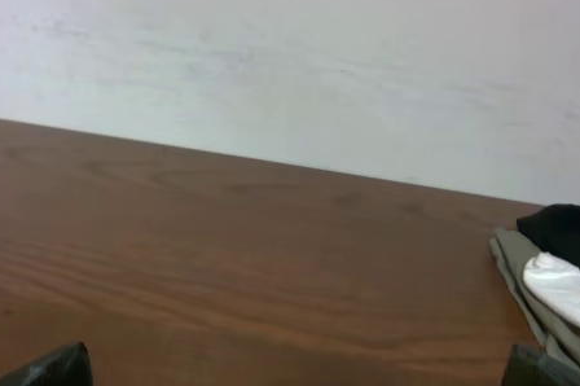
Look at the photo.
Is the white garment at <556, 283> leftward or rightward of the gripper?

right

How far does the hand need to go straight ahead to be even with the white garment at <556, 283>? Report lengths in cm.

25.0 cm

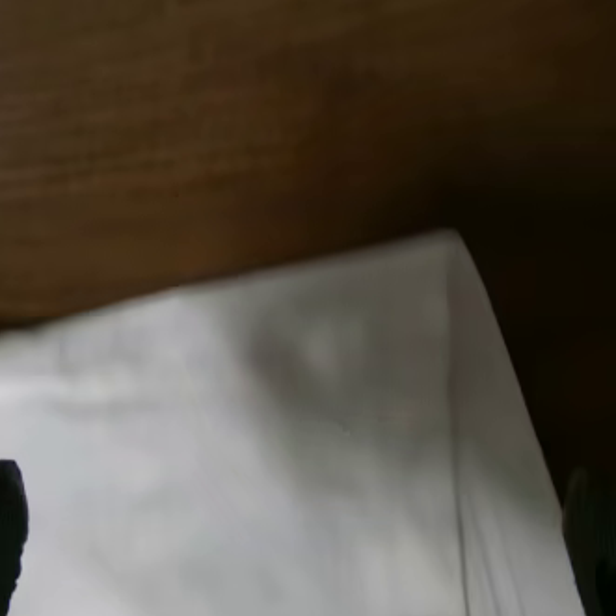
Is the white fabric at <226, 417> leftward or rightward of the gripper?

left

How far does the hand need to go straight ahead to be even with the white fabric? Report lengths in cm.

5.4 cm

